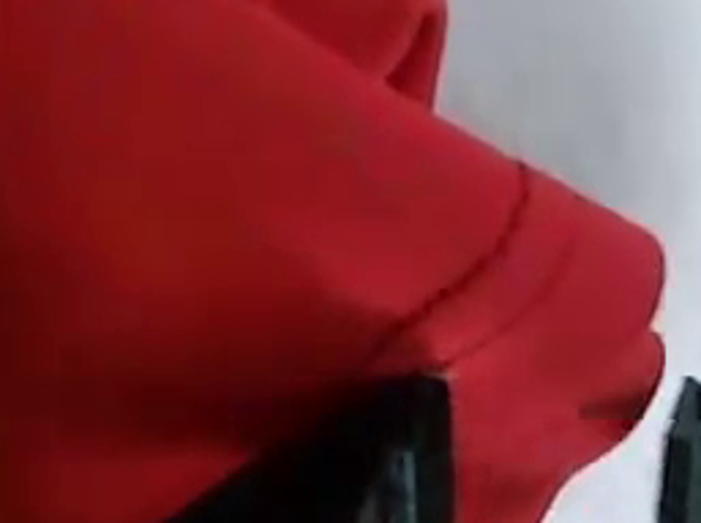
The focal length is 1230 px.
depth of pixel 604,404
Roughly is fine. Answer in a sentence.
Answer:
The depth at pixel 604,404 is 13 centimetres.
Need depth of pixel 478,200 from the camera. Roughly is fine. Answer in a sentence.
Answer:
Pixel 478,200 has a depth from the camera of 12 centimetres.
Checking: how far is pixel 647,145 from pixel 560,153? Roughly is fine. Answer in a sentence.
Answer:
Measured in 3D, the distance from pixel 647,145 to pixel 560,153 is 1 centimetre.
how far away is pixel 560,153 from the camera in this shot
Roughly is fine. Answer in a sentence.
Answer:
From the viewpoint of this photo, pixel 560,153 is 12 centimetres away.
